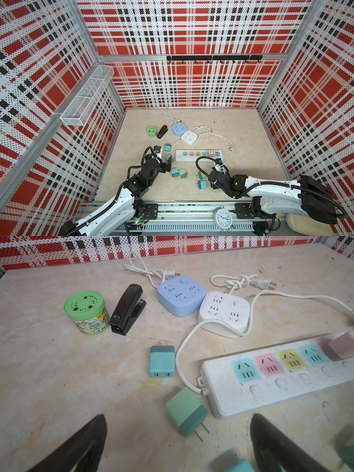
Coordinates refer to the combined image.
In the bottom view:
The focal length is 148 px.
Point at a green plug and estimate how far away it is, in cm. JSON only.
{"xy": [186, 411], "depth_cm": 19.3}
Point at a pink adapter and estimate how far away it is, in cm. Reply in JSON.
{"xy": [351, 343], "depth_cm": 21.2}
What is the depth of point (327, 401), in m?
0.23
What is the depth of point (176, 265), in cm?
46.7
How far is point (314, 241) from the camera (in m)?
0.65
